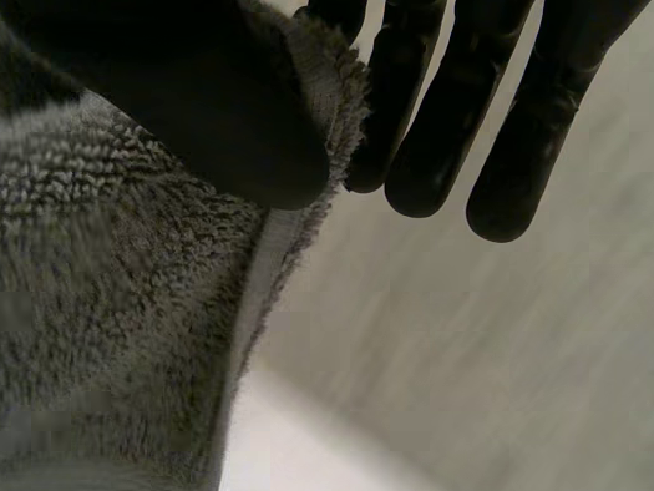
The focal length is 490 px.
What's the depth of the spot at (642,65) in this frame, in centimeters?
Looks like 50.0 centimeters.

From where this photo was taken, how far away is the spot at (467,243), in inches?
That's 22.3 inches.

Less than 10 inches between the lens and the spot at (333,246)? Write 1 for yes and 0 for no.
0

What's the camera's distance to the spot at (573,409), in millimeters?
503 millimeters from the camera.

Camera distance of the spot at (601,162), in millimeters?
It's about 510 millimeters away.

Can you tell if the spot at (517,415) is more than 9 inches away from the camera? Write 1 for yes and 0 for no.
1

